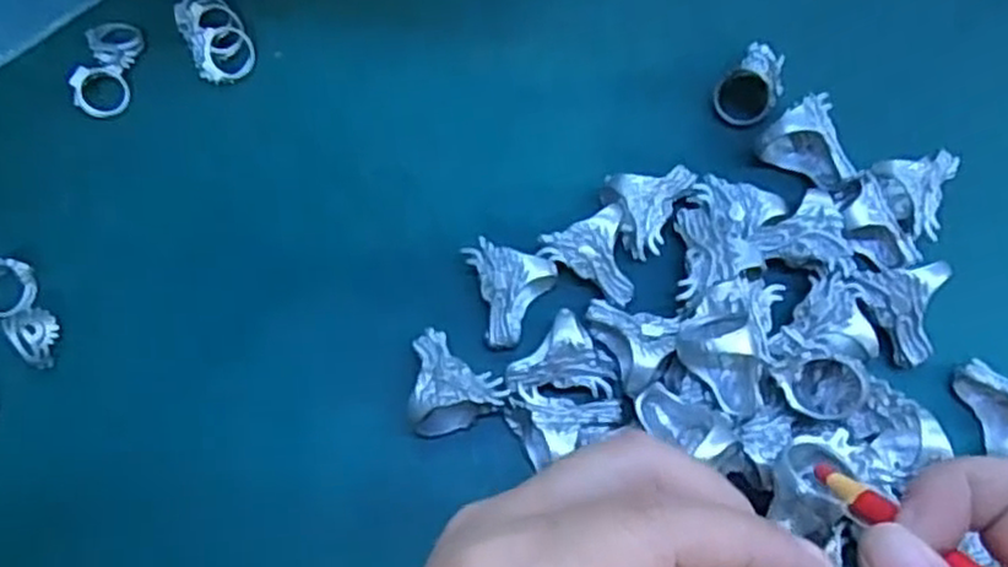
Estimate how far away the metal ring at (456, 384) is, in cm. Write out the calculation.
Edges: (433, 328), (433, 437)
Real span ≈ 3.9 cm
Span in the image = 437 − 328 = 109 px
Focal length ≈ 810 px
Distance = focal length × real span / span in the image = 810 × 3.9 / 109 = 29.0 cm
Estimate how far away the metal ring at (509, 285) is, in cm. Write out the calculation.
Edges: (492, 242), (492, 347)
Real span ≈ 3.9 cm
Span in the image = 347 − 242 = 105 px
Distance = focal length × real span / span in the image = 810 × 3.9 / 105 = 30.1 cm
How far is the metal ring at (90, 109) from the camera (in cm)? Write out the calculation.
Edges: (72, 92), (131, 93)
Real span ≈ 2.4 cm
Span in the image = √((131 − 72)² + (93 − 92)²) = 59 px
Distance = focal length × real span / span in the image = 810 × 2.4 / 59 = 32.9 cm
